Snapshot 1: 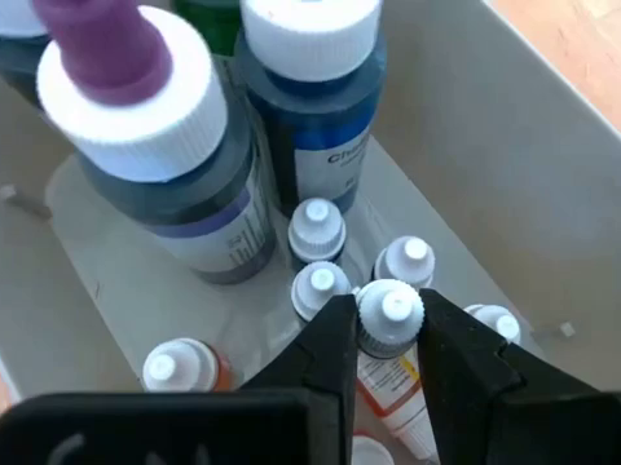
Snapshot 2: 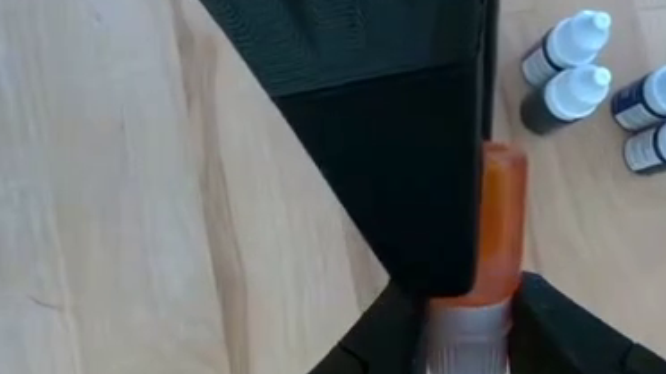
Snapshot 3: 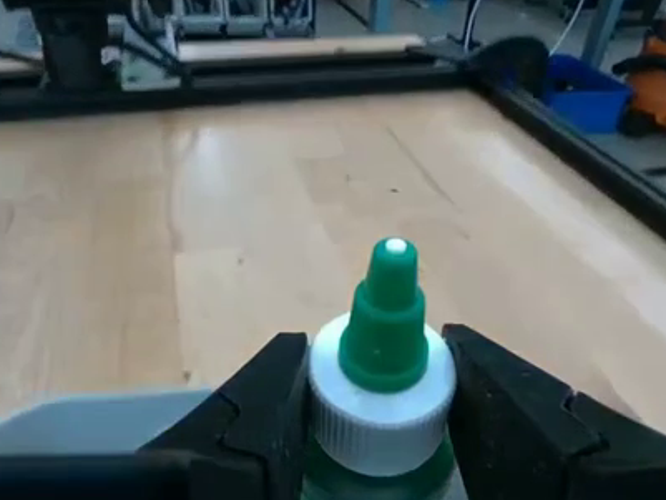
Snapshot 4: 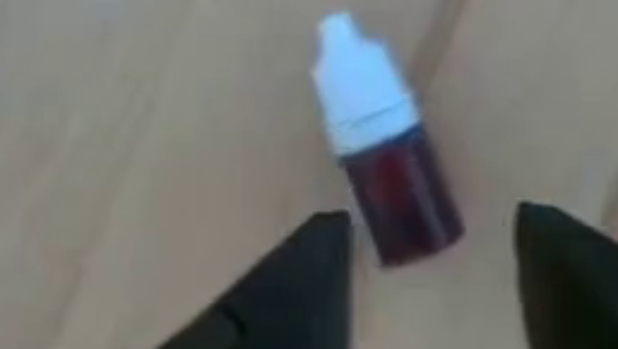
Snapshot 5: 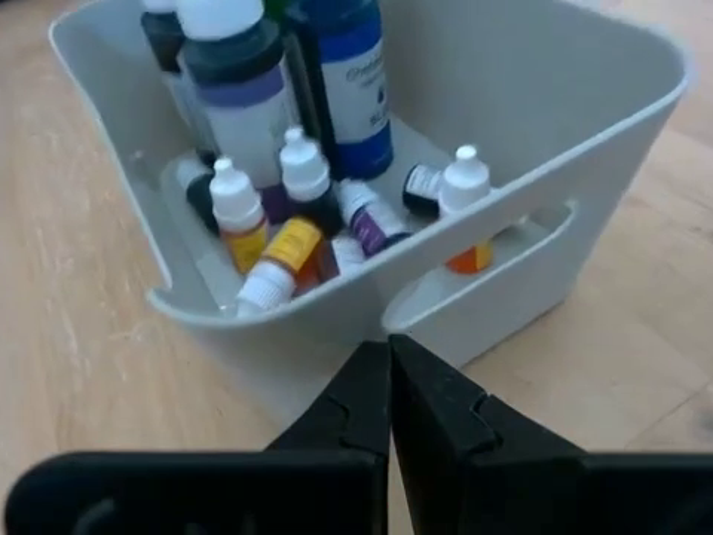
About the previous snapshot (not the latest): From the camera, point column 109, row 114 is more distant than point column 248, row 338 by 3.8 inches.
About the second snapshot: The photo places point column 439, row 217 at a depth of 3.1 inches.
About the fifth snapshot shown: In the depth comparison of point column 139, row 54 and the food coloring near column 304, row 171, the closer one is the food coloring near column 304, row 171.
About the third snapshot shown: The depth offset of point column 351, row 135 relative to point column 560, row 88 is -78.5 inches.
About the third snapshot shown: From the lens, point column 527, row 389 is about 3.0 inches away.
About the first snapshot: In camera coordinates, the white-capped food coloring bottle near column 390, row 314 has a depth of 3.4 inches.
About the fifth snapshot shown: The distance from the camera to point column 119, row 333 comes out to 7.4 inches.
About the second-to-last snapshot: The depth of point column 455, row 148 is 6.5 inches.
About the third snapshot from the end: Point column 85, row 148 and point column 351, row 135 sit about 8.1 inches from each other.
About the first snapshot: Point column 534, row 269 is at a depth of 5.2 inches.
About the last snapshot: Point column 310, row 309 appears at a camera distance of 3.7 inches.
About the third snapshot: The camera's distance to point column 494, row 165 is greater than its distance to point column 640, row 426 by 13.6 inches.
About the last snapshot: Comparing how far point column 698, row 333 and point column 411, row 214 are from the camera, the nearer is point column 698, row 333.
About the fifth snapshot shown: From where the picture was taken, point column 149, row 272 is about 8.1 inches away.
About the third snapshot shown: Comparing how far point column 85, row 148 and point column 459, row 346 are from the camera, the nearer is point column 459, row 346.
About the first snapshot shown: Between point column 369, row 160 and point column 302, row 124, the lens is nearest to point column 302, row 124.
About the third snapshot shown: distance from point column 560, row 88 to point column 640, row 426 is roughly 105.1 inches
